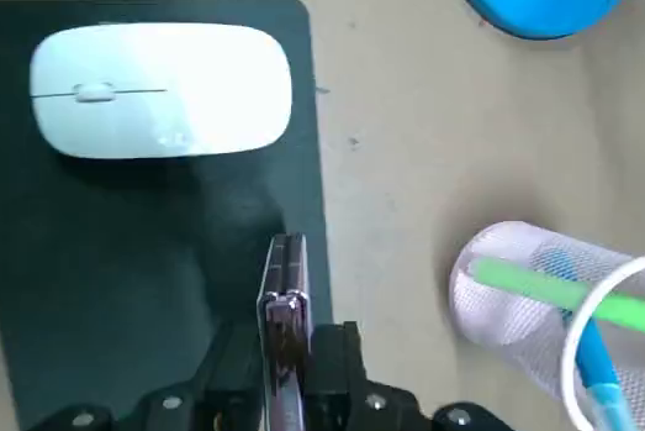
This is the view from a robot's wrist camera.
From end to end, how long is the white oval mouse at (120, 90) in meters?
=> 0.112m.
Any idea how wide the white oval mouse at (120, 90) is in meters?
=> 0.057m.
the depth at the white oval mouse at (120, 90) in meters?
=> 0.203m.
